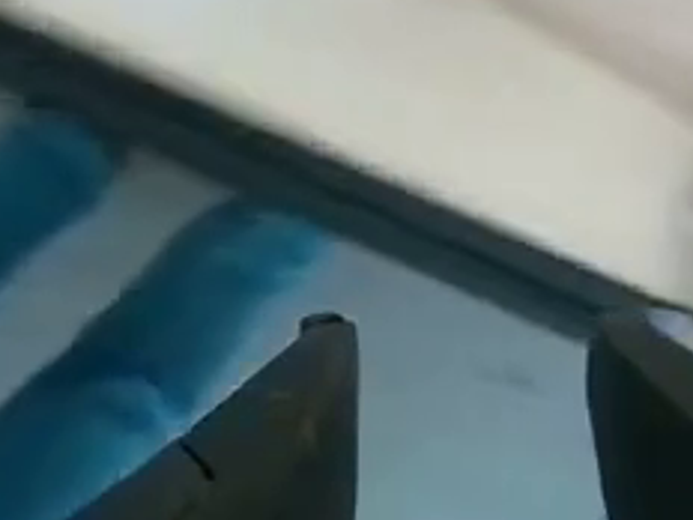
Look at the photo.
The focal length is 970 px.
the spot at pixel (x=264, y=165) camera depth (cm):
22.3
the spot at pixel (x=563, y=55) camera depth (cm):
18.8
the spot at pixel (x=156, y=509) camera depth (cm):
6.6
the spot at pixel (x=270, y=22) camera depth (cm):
20.2
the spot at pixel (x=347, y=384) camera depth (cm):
8.9
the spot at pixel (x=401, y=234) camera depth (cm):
22.3
